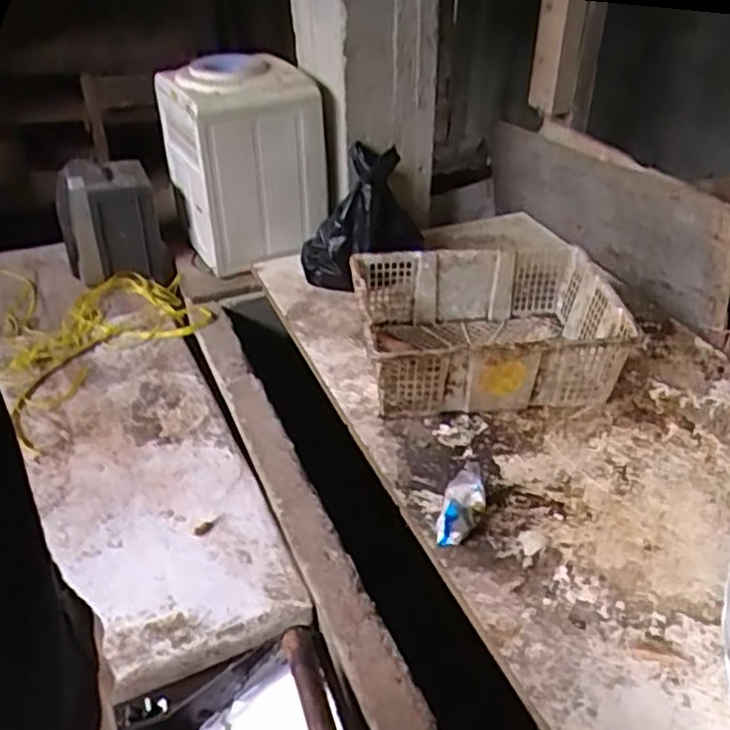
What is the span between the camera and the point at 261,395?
133.7cm

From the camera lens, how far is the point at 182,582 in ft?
3.372

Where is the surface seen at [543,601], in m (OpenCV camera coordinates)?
(0.237, 0.315, 0.970)

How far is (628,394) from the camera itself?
1.302 meters

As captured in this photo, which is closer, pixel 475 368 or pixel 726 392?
pixel 475 368

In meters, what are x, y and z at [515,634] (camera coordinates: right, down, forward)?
(0.193, 0.346, 0.936)

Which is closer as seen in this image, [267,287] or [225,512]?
[225,512]

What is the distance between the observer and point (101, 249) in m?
1.593

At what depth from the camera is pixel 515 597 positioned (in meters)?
0.977

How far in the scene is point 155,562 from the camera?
1059 millimetres

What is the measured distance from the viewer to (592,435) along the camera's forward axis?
121.0 centimetres

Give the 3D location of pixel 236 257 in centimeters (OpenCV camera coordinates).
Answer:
(-28.2, -23.7, 160.2)

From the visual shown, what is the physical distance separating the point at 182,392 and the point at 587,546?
76.2cm

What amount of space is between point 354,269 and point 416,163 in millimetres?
424

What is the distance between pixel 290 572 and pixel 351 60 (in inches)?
38.81

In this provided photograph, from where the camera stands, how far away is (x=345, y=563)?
1039 millimetres

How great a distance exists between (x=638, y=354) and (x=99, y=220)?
1.139 m

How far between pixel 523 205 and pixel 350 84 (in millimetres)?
560

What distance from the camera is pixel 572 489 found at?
112.5cm

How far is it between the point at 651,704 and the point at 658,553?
23.4 cm

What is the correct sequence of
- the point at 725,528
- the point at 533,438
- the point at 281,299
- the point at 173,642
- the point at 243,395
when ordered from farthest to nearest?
the point at 281,299 > the point at 243,395 > the point at 533,438 > the point at 725,528 > the point at 173,642

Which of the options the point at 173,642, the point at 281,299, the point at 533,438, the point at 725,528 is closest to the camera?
the point at 173,642

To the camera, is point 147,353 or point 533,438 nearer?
point 533,438
